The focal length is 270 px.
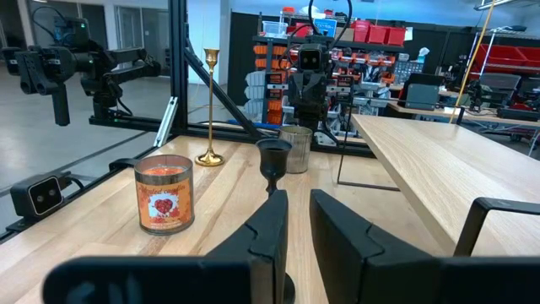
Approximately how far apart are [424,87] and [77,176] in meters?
2.319

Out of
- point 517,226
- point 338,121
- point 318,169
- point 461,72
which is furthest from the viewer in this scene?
point 461,72

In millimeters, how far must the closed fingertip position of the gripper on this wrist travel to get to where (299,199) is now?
395

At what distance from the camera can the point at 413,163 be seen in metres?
0.291

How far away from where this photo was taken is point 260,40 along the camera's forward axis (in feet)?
8.609

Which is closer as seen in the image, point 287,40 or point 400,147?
point 400,147

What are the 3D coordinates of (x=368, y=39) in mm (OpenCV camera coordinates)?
(741, -889, 2106)

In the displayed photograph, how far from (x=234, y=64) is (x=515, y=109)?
10.757 feet

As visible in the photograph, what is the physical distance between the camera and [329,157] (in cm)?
71.2

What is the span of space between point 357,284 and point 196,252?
323 millimetres

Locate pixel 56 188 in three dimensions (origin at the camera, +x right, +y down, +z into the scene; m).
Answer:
(-0.315, 0.050, 0.394)

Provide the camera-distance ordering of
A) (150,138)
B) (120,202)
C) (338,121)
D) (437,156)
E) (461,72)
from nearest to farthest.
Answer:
(437,156)
(120,202)
(150,138)
(338,121)
(461,72)

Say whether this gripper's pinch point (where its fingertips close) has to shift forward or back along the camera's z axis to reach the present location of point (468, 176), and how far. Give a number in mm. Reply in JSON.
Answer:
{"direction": "forward", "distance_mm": 162}

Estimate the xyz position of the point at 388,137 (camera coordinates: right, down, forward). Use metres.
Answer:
(0.164, -0.024, 0.385)

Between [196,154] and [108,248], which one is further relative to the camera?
[196,154]

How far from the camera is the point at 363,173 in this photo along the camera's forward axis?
2.080 feet

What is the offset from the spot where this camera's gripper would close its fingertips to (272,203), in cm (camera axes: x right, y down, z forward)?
(-1.0, -0.2, -1.9)

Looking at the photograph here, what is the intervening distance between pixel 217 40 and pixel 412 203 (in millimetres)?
4865

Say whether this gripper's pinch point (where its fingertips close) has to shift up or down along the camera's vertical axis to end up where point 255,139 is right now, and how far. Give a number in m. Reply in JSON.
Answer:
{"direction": "up", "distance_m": 0.059}

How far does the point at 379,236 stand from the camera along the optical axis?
0.219 ft

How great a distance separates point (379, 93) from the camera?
2259mm

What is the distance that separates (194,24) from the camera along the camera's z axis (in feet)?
15.056

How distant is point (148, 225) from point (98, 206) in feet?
0.396

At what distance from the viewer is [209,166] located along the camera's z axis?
0.602 m

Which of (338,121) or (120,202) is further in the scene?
(338,121)

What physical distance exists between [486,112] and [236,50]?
3.099 meters

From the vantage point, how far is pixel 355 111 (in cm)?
227.4
